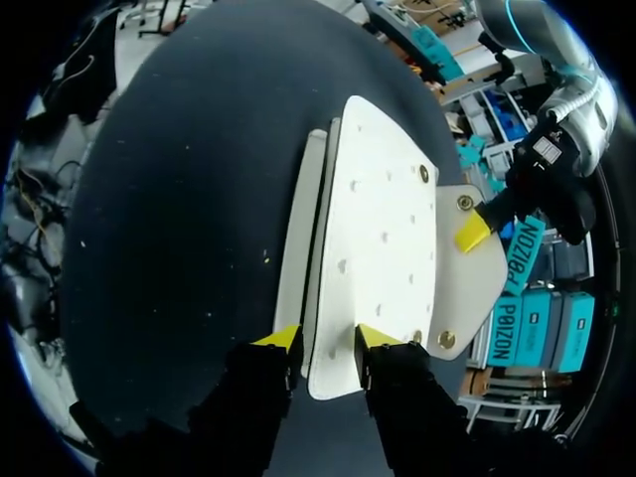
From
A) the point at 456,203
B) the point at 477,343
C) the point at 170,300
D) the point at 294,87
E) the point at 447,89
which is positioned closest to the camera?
the point at 170,300

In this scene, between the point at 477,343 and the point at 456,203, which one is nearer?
the point at 456,203

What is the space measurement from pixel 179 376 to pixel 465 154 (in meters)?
2.54

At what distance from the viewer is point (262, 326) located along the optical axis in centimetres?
13.5

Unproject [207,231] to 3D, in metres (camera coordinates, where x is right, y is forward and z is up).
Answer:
(-0.078, 0.119, 0.011)

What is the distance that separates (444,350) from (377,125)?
0.22 m

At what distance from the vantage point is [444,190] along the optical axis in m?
0.21

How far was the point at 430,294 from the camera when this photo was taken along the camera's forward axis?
0.17m

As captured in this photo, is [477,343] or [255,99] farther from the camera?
[477,343]

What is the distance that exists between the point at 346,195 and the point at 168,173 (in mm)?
120

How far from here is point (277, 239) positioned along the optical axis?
0.492 feet

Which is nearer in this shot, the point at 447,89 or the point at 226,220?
the point at 226,220

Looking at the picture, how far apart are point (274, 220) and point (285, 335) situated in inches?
3.34

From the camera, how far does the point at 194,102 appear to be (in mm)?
112

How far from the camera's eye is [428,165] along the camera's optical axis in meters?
0.19

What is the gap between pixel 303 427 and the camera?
0.452 ft

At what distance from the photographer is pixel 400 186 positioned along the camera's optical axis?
158 millimetres

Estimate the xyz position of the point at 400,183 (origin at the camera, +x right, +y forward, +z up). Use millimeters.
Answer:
(58, 158, 52)

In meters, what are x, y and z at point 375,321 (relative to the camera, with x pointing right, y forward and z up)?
(0.031, 0.135, -0.050)

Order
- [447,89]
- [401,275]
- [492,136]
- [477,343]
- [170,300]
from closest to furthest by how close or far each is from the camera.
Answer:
[170,300], [401,275], [477,343], [492,136], [447,89]

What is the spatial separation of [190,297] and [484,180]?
1.27 metres

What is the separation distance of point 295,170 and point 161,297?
13.9 centimetres

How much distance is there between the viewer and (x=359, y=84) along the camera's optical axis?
0.805 ft
